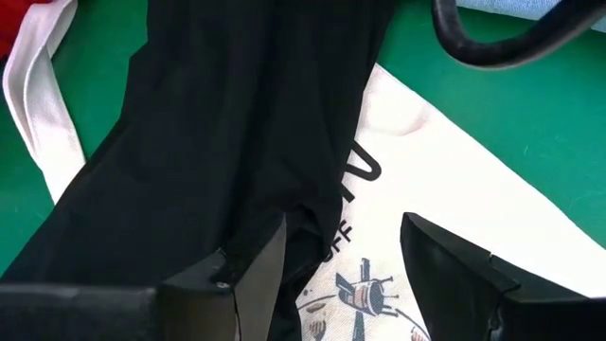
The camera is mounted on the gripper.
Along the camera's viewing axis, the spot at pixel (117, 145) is 20.2 centimetres out.
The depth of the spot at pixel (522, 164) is 17.7 centimetres.
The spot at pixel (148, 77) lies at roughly 21.9 centimetres from the camera.
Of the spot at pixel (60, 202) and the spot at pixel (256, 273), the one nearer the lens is the spot at pixel (256, 273).
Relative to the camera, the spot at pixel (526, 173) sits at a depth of 17.5 centimetres.
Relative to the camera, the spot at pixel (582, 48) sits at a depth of 18.8 centimetres.
